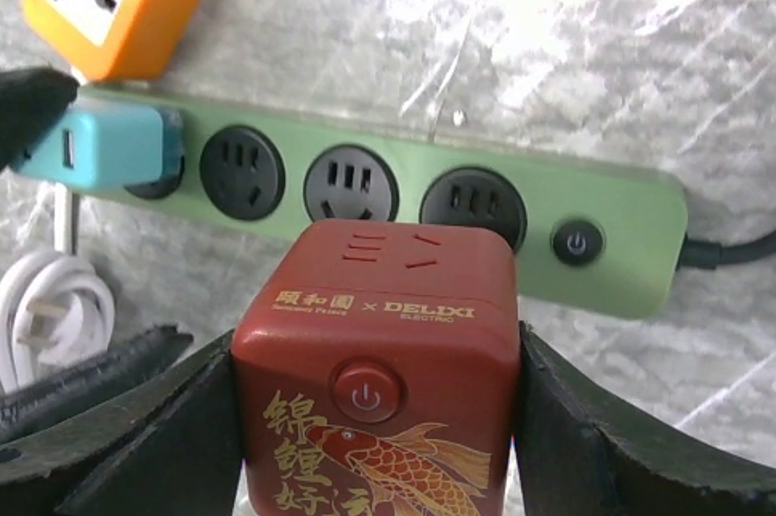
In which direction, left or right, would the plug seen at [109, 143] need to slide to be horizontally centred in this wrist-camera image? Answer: right
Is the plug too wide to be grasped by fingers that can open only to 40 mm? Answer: no
